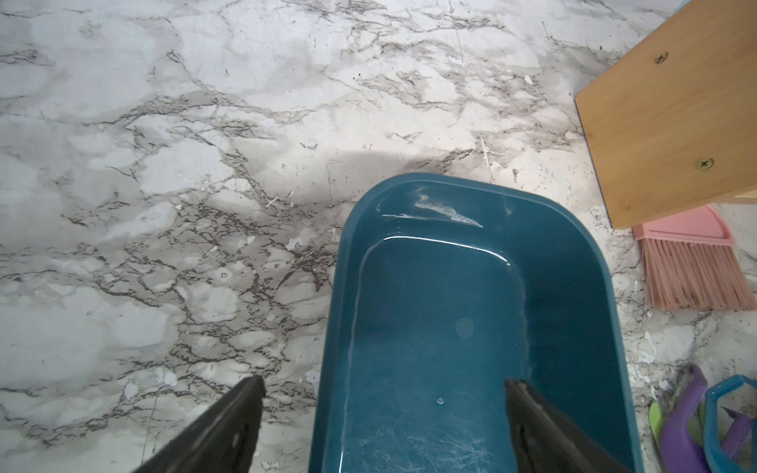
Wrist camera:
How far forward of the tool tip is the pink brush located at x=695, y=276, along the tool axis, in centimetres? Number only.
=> 14.9
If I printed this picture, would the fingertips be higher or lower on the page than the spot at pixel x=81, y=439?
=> higher
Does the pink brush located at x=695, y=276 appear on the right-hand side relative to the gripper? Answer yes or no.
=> yes
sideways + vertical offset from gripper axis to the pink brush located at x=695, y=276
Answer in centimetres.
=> right: 29.9 / down: 5.4
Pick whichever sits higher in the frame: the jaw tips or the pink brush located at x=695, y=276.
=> the pink brush located at x=695, y=276
